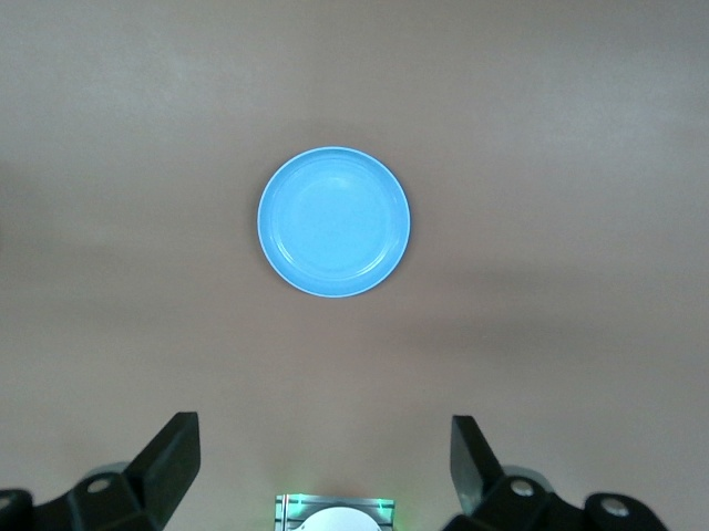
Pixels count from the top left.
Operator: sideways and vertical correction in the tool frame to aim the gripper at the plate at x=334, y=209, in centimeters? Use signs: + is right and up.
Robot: [-1.6, 8.8]
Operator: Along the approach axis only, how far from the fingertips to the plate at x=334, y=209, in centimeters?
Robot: 42.3
